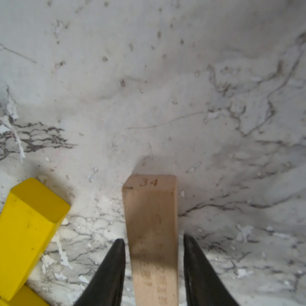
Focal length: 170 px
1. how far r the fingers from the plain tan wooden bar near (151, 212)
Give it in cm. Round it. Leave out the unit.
3
